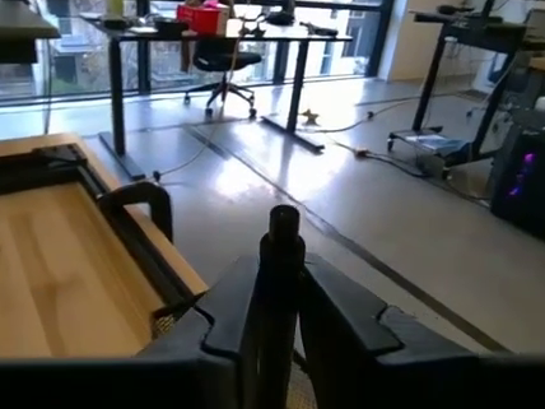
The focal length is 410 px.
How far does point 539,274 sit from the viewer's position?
2.076 meters

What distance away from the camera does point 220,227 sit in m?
2.028

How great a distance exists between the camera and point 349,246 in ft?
6.783

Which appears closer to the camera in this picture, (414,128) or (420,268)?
(420,268)

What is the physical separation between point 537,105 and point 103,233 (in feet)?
10.836

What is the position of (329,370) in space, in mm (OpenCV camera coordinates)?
(11, 32, 81)

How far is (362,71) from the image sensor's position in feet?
17.401

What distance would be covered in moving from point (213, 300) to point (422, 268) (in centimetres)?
206.0

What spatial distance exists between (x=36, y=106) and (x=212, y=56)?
1471 mm

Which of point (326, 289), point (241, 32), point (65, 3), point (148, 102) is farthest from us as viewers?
point (148, 102)

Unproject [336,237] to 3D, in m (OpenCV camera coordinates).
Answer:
(0.318, 0.166, 2.120)

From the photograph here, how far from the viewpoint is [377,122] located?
387.9cm

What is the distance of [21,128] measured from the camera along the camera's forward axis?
2.754 metres

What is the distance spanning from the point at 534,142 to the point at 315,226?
128.7 centimetres

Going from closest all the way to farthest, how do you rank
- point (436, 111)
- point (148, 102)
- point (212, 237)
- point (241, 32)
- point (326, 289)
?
point (326, 289)
point (212, 237)
point (241, 32)
point (148, 102)
point (436, 111)

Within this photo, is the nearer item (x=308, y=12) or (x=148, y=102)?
(x=148, y=102)

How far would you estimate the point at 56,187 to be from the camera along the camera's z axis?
0.508 meters

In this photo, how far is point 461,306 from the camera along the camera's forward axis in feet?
5.873

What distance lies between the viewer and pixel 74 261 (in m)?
0.392

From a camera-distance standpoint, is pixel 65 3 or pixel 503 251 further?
pixel 65 3

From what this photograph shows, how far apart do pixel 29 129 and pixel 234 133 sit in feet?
4.789

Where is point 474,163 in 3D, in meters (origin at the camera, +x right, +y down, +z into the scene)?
(1.542, -0.314, 3.298)

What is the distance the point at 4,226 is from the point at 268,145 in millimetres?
2699
